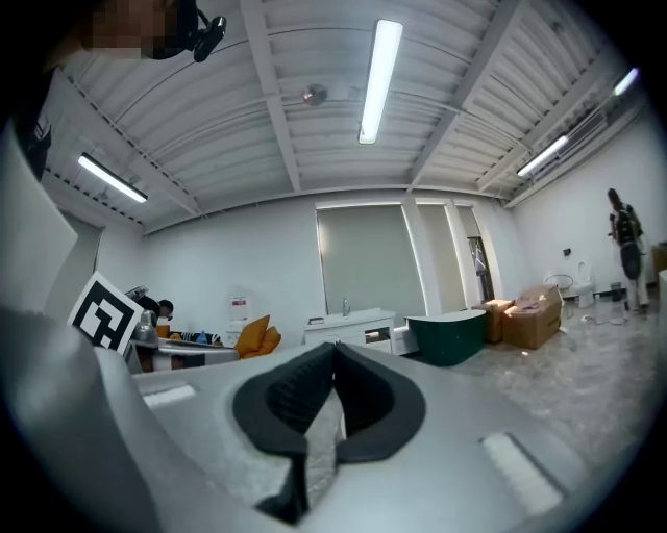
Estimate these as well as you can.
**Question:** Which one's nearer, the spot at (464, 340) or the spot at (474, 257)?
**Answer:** spot at (464, 340)

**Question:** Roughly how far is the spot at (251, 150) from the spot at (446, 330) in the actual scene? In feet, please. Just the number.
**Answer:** 10.0

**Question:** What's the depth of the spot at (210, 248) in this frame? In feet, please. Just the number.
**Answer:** 7.3

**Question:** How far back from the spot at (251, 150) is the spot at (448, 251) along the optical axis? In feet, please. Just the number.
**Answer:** 2.8

